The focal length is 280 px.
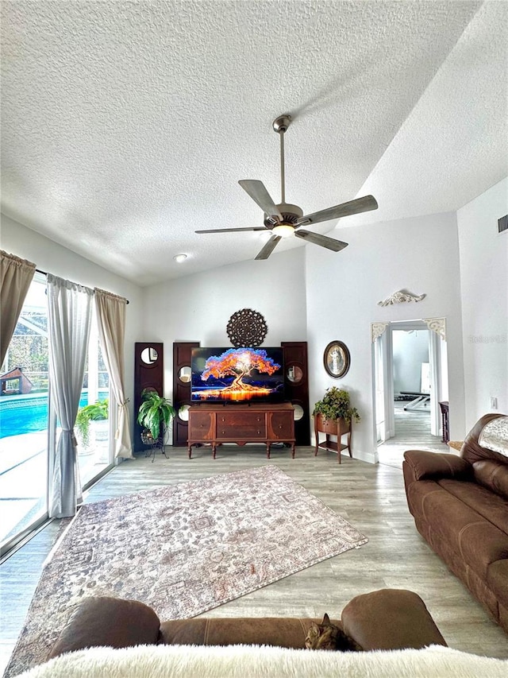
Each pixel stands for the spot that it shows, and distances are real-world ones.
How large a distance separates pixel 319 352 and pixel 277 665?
14.2 feet

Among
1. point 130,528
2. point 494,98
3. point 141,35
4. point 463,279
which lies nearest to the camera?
point 141,35

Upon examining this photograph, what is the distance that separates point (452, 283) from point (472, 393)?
1.41 meters

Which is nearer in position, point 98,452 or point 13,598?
point 13,598

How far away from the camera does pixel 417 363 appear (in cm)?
890

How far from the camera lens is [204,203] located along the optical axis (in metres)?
2.79

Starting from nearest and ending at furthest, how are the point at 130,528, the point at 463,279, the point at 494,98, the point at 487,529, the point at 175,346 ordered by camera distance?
1. the point at 487,529
2. the point at 494,98
3. the point at 130,528
4. the point at 463,279
5. the point at 175,346

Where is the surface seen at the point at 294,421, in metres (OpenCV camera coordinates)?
(0.65, 1.33, 4.59)

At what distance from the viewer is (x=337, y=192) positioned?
3.20 meters

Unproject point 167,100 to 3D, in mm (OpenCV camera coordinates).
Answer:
(-490, -1343, 1604)

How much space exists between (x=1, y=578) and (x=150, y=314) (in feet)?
12.7

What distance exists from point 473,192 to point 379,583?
4.03 meters

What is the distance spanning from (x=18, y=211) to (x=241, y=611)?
3.33 m

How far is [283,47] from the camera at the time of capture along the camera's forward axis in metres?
1.43

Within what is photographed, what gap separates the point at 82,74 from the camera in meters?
1.36

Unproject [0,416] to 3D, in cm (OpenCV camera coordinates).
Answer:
(-213, 65, 239)

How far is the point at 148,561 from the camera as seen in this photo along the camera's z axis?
219 cm

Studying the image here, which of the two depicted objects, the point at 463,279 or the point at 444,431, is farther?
the point at 444,431

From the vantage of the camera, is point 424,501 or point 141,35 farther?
point 424,501

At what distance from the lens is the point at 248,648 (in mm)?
717

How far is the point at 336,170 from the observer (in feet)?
9.00

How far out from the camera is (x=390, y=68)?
170cm

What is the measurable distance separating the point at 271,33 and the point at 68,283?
2839 mm
